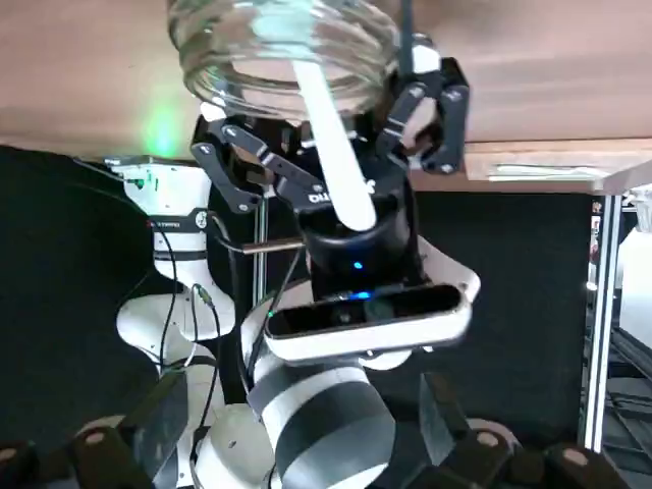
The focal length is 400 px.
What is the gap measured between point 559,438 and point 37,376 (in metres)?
1.422

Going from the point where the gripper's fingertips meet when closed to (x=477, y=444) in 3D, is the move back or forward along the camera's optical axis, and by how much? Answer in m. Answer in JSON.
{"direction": "back", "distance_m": 0.063}

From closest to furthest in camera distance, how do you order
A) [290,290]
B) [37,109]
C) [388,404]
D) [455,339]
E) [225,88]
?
[225,88] → [455,339] → [290,290] → [37,109] → [388,404]

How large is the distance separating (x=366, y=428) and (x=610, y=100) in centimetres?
34.6

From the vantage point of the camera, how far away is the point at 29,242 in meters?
0.721

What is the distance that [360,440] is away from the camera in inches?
11.03

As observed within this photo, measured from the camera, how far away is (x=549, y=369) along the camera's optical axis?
1227mm

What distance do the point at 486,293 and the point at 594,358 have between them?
34.2 cm

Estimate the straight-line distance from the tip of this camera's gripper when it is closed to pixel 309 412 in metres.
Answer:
0.148

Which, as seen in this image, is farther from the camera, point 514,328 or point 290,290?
point 514,328

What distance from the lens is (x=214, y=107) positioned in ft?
0.607

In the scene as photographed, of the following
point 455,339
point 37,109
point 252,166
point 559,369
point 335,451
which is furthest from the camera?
point 559,369

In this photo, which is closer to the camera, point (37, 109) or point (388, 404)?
point (37, 109)

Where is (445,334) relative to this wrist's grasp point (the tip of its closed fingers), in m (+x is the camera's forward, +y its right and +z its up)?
(0.061, 0.073, 0.004)

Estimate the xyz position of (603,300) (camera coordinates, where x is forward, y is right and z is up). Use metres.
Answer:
(1.116, 0.786, -0.142)

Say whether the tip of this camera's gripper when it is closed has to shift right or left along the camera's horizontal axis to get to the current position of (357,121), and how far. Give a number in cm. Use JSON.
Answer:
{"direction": "right", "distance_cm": 2.4}

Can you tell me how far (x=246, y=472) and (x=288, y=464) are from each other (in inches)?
7.95

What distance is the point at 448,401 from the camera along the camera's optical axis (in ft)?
0.377

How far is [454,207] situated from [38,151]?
1.094 meters

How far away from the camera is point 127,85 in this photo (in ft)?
1.135

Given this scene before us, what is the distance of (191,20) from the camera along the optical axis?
0.438 feet

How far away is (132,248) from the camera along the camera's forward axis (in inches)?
34.33

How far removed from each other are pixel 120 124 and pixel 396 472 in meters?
1.427

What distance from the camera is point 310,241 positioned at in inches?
10.08

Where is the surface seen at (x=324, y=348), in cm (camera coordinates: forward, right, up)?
(22.6, -0.2, -5.6)

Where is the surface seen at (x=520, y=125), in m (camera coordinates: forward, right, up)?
(0.438, 0.215, 0.139)

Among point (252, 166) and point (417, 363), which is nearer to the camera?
point (252, 166)
